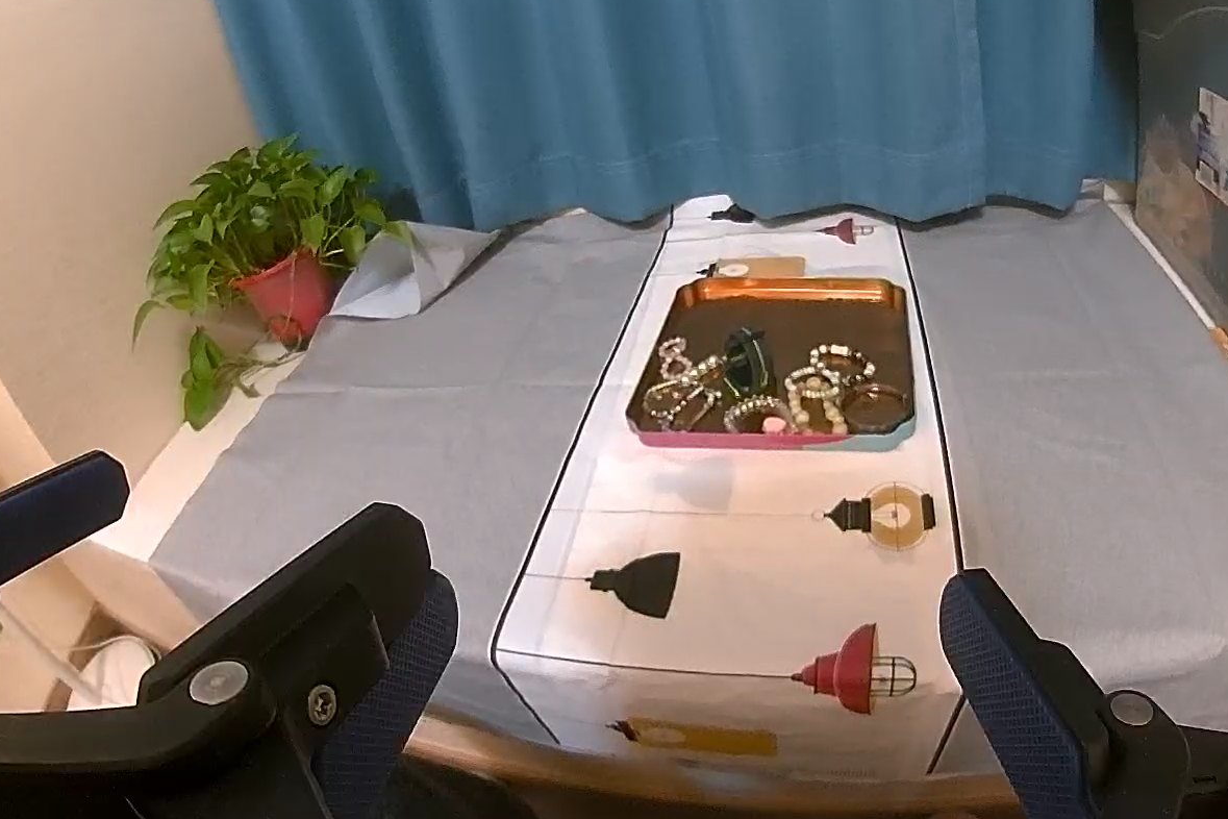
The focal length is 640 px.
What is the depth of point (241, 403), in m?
0.761
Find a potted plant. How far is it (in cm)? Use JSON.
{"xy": [273, 224], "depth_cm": 72.6}
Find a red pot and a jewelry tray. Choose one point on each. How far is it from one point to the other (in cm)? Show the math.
Red pot: pixel (296, 291), depth: about 77.3 cm
Jewelry tray: pixel (799, 314), depth: about 68.6 cm
Offset across the image: about 67.8 cm
Depth offset = 77.3 - 68.6 = 8.7 cm
Distance = sqrt(offset across the image^2 + depth offset^2) = sqrt(67.8^2 + 8.7^2) = 68.4 cm
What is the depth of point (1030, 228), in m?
0.760
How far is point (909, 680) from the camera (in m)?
0.352
